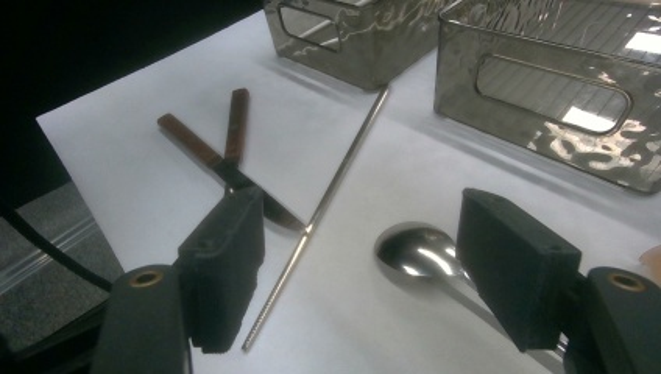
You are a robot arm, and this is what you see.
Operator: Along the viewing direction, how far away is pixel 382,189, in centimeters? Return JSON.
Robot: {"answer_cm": 23.2}
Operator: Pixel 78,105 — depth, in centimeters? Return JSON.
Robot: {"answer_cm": 37.2}
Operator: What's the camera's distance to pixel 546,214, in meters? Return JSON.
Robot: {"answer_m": 0.200}
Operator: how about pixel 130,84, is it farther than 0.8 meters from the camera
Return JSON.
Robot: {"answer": false}
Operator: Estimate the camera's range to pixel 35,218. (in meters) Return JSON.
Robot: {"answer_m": 1.208}
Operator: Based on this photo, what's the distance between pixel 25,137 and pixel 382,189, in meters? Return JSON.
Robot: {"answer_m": 1.267}
